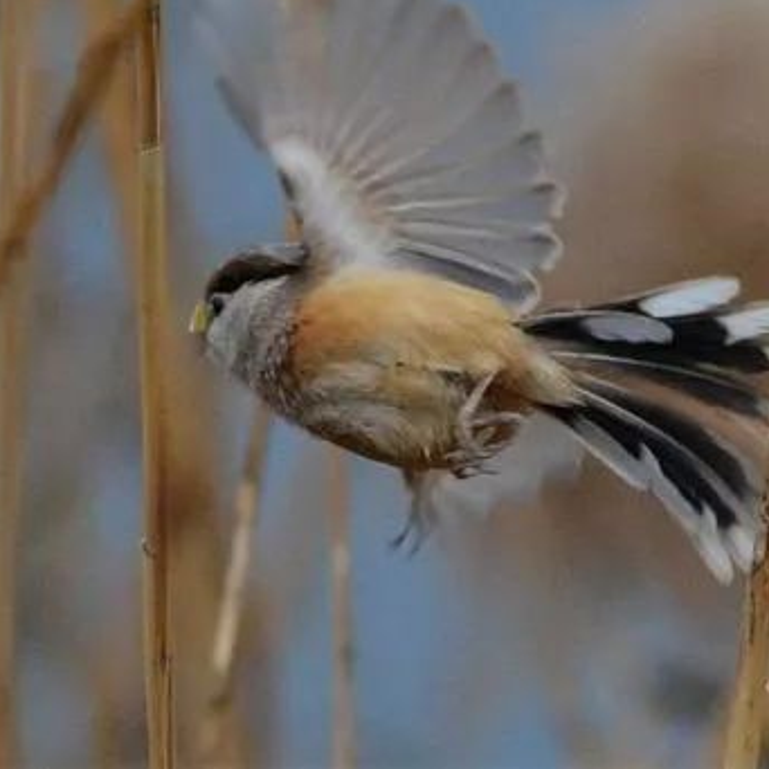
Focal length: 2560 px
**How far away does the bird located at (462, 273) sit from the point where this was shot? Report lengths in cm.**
The bird located at (462, 273) sits about 55.0 cm away.

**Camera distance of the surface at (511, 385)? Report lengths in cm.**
Looks like 54.6 cm.

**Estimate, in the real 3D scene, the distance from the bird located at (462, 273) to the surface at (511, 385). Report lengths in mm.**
Close to 26 mm.

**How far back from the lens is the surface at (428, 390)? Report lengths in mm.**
Looks like 545 mm.

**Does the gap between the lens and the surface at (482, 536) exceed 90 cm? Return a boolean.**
false

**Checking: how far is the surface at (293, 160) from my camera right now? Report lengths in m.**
0.550 m.

